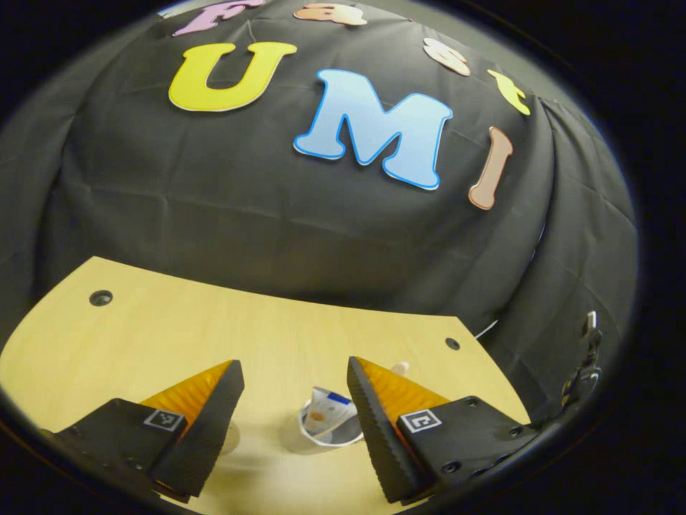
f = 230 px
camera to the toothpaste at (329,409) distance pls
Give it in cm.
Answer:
18.0 cm
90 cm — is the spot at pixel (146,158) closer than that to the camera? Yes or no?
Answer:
yes
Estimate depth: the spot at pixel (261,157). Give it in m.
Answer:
0.554 m
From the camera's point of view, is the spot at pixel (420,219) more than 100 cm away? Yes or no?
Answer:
no
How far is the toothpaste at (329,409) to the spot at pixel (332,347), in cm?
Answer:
30.0 cm
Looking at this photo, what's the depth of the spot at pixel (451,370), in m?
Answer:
0.501 m
